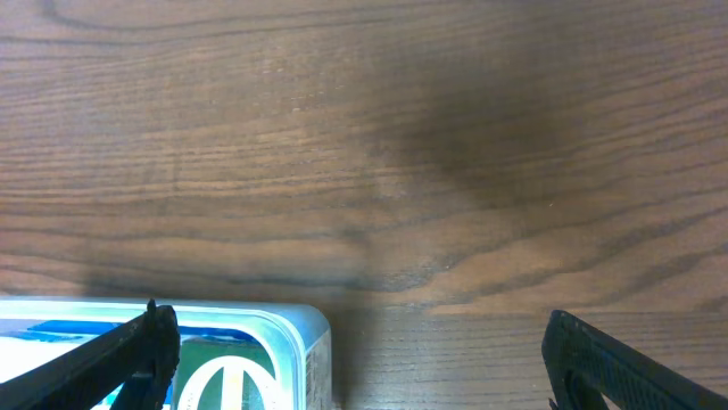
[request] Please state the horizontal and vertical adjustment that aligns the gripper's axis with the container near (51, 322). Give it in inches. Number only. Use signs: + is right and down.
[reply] [-7.1, 3.2]
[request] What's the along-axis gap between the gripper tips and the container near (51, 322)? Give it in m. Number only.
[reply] 0.092
